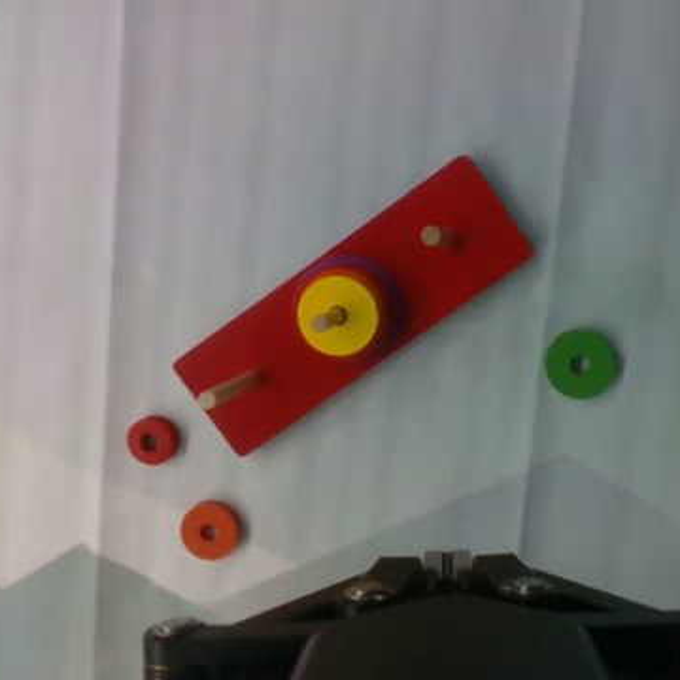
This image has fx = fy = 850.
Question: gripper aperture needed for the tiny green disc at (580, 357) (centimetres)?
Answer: 3.4

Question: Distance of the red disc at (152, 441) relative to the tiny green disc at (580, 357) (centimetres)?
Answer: 22.2

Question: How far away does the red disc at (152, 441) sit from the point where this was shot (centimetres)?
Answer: 43.8

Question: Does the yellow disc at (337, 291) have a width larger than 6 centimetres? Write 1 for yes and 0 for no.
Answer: 0

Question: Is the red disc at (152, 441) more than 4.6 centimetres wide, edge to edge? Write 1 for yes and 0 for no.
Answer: 0

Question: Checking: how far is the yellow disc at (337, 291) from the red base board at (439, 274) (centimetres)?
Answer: 5.2

